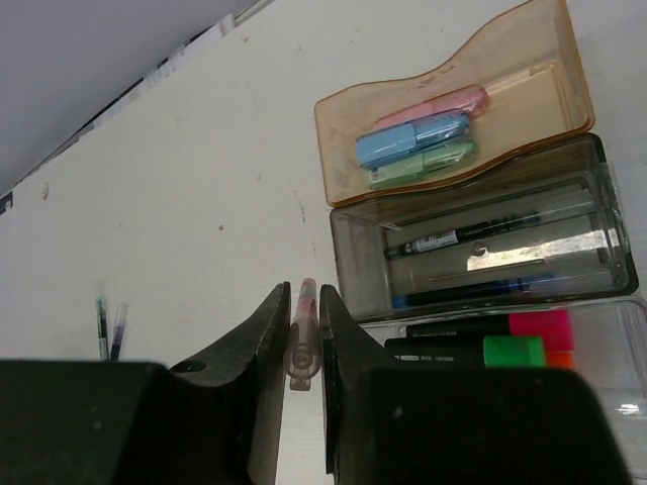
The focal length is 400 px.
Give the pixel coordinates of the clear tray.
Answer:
(359,258)

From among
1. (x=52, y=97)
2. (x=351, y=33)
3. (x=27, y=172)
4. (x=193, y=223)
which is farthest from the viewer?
(x=27, y=172)

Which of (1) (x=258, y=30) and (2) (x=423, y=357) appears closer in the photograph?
(2) (x=423, y=357)

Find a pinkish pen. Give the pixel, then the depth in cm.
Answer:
(301, 343), 11.4 cm

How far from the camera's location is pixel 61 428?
0.031 meters

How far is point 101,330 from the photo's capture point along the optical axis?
0.559 meters

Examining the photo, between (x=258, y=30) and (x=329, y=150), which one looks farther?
(x=258, y=30)

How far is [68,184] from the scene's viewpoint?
651 millimetres

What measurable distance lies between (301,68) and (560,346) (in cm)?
32.0

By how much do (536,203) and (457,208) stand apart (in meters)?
0.052

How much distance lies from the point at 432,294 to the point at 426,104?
0.141 metres

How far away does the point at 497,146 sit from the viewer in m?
0.276

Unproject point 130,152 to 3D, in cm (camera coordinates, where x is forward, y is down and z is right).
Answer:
(54.8, -13.4, -26.9)

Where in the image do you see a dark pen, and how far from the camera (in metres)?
(465, 234), 0.278 metres

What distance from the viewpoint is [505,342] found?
0.782 ft

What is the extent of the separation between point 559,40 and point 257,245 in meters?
0.294

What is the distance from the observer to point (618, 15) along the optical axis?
0.243 meters

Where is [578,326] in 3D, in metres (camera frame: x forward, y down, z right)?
(0.243, 0.049, 0.158)

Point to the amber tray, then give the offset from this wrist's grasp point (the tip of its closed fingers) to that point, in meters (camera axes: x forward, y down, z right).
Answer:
(536, 101), offset (0.115, -0.116, 0.150)

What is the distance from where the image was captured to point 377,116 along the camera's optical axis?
12.38 inches

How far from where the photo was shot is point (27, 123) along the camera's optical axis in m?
0.629
